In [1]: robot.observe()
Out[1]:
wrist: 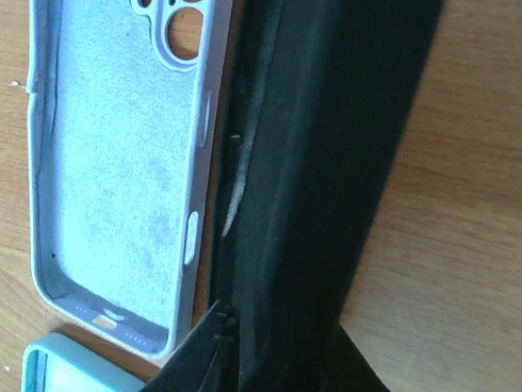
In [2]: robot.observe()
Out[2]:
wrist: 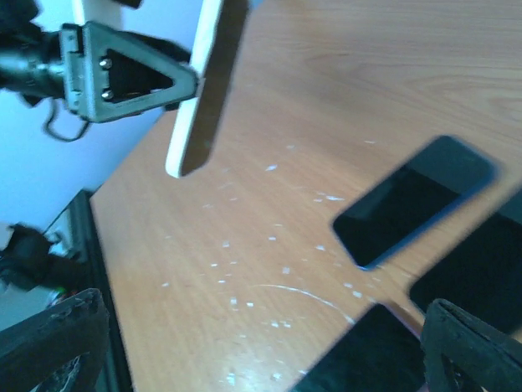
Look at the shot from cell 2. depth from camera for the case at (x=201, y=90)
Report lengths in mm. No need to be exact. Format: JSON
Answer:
{"estimate_mm": 237}
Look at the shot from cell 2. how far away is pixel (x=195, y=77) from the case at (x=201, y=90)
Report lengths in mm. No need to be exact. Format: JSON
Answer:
{"estimate_mm": 10}
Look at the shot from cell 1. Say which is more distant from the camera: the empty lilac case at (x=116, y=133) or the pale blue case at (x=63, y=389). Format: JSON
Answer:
{"estimate": "pale blue case"}
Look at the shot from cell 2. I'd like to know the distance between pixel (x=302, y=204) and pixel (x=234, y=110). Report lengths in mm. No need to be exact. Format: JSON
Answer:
{"estimate_mm": 273}
